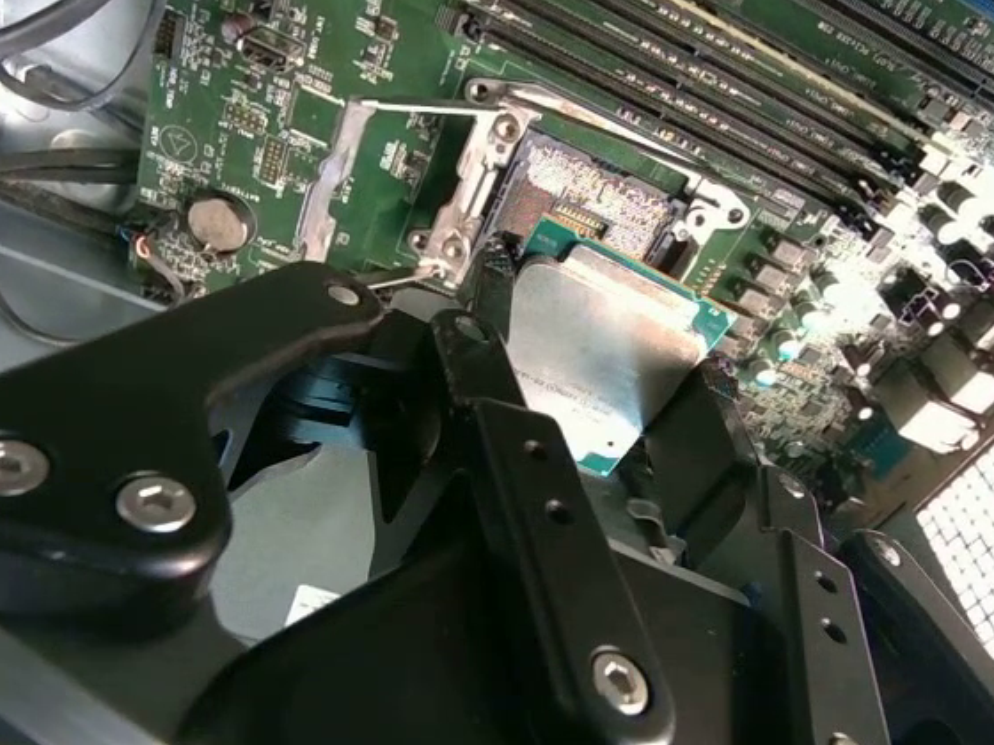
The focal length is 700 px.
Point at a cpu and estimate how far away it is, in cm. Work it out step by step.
Position in the image: (604, 337)
Endpoints: (511, 305), (668, 398)
Apparent size = sqrt((668 - 511)^2 + (398 - 305)^2) = 182 px
Real size: about 3.9 cm
Depth = focal length * real size / apparent size = 700 * 3.9 / 182 = 15.0 cm
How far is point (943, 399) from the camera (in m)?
0.251
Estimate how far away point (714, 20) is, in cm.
17.4
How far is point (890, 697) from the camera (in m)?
0.102
